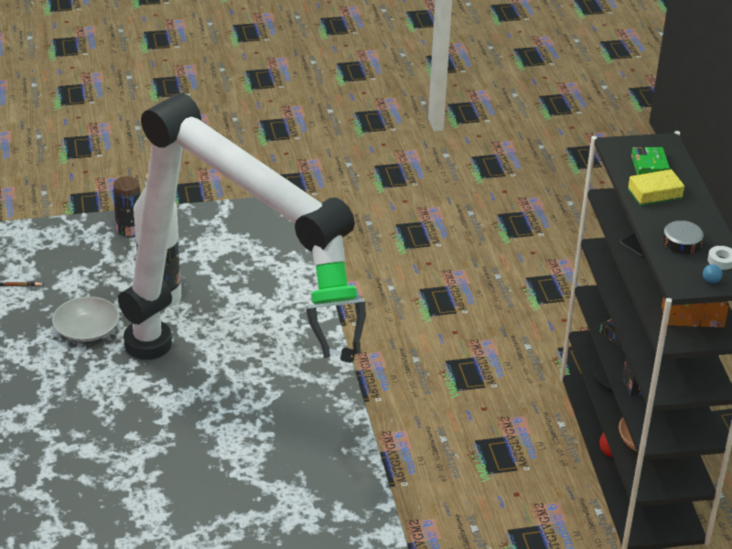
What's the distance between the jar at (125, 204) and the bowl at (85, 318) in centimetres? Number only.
31
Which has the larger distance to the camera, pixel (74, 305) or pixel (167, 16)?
pixel (167, 16)
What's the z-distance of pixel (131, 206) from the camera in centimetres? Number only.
367
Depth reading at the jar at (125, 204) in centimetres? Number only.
367
